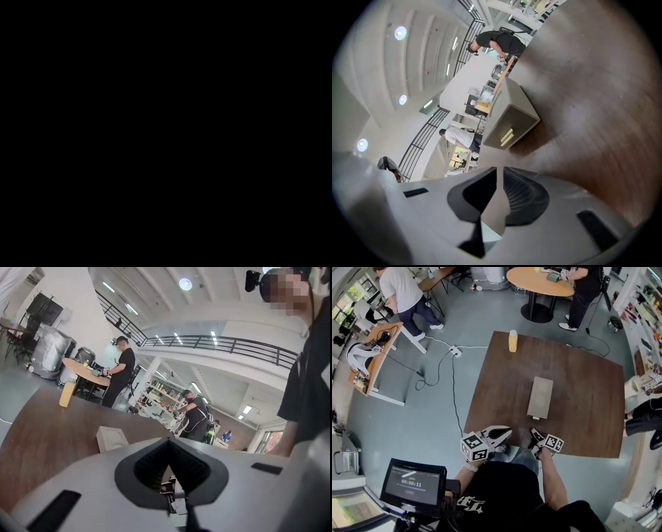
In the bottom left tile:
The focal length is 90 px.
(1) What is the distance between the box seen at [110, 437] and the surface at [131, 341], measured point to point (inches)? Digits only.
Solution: 207.1
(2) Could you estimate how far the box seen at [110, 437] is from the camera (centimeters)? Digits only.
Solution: 37.1
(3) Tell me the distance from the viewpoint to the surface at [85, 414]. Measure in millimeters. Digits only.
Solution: 465
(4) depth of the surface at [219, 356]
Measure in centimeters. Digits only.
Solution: 200.8
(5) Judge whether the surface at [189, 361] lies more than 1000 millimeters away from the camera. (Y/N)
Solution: Y
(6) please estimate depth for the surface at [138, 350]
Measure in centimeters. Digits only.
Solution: 448.9
